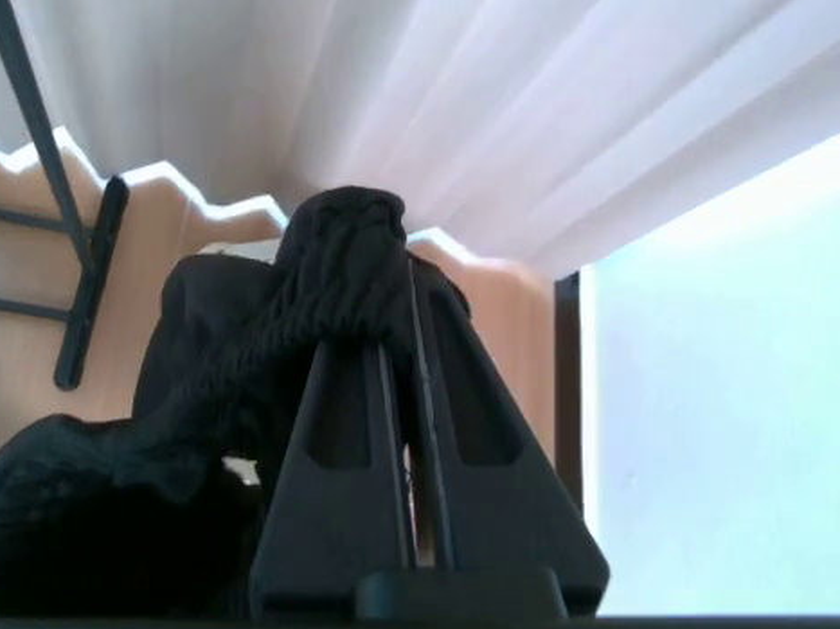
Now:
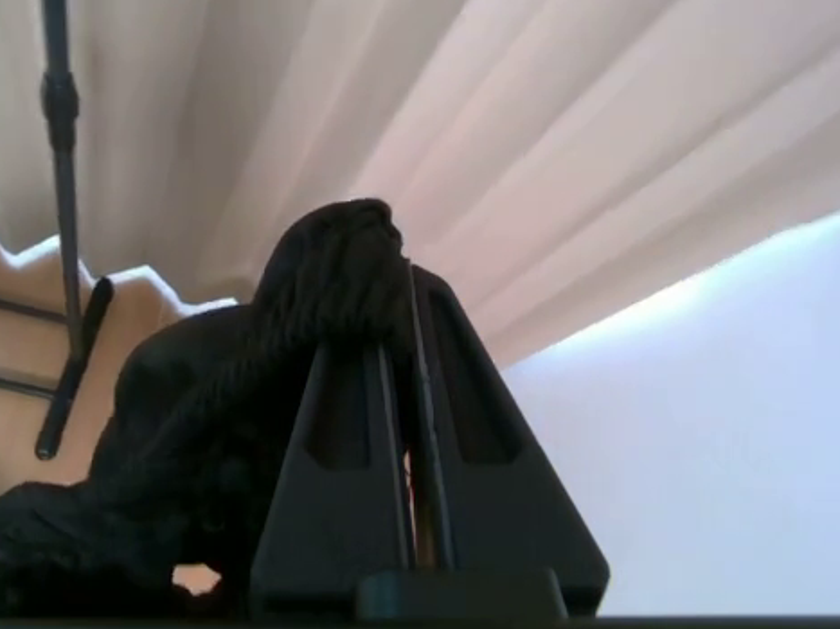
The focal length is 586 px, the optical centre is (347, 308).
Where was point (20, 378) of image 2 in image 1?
[29, 299]
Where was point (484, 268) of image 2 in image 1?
[592, 120]
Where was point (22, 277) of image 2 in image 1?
[20, 181]
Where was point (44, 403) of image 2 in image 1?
[59, 326]
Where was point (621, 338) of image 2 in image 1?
[777, 204]
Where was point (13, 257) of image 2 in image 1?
[6, 158]
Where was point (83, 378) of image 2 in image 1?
[103, 296]
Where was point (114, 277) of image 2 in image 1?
[127, 176]
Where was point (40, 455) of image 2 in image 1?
[60, 386]
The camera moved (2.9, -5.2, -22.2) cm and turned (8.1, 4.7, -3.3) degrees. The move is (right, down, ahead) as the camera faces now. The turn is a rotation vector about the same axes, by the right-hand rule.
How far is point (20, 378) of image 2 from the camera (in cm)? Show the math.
Same point in image 1: (29, 299)
Lens distortion: small
With the camera's turn undone = (29, 299) rotated by (-8.1, -4.7, 3.3) degrees = (-40, 363)
Parallax in x = -40 - 20 = -60 px
Pixels from centre = -40 - 347 = -387 px
Depth = (focal length * move right - pixels from centre * move ahead) / parallax = (586 * 2.9 - (-387) * (-22.2)) / (-60) = (1699.4 - 8591.4) / (-60) = -6892 / (-60) = 114.9 cm
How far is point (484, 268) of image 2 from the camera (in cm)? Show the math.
Same point in image 1: (592, 120)
Lens distortion: small
With the camera's turn undone = (592, 120) rotated by (-8.1, -4.7, 3.3) degrees = (538, 224)
Parallax in x = 538 - 484 = 54 px
Pixels from centre = 538 - 347 = 191 px
Depth = (focal length * move right - pixels from centre * move ahead) / parallax = (586 * 2.9 - 191 * (-22.2)) / 54 = (1699.4 - (-4240.2)) / 54 = 5939.6 / 54 = 110.0 cm
